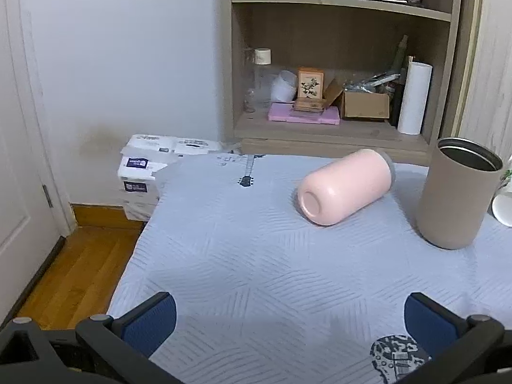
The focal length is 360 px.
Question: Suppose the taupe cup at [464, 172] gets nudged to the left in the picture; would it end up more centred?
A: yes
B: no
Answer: A

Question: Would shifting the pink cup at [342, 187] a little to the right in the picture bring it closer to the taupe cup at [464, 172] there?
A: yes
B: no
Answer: A

